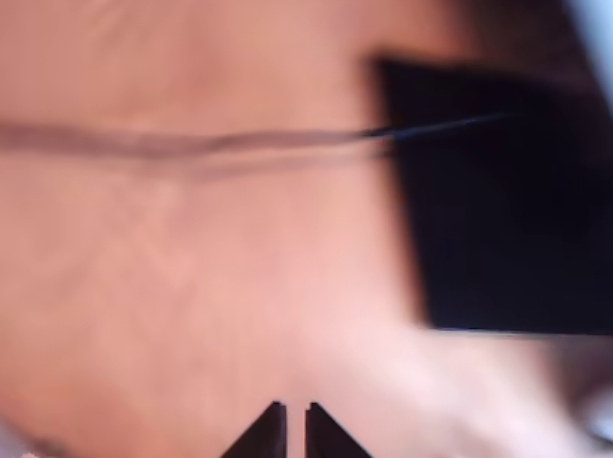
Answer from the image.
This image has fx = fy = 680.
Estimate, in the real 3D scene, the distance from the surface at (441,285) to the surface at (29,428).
Roughly 9.1 inches.
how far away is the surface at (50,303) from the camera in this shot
That's 11.2 inches.
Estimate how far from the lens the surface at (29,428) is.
It's roughly 10.1 inches from the lens.
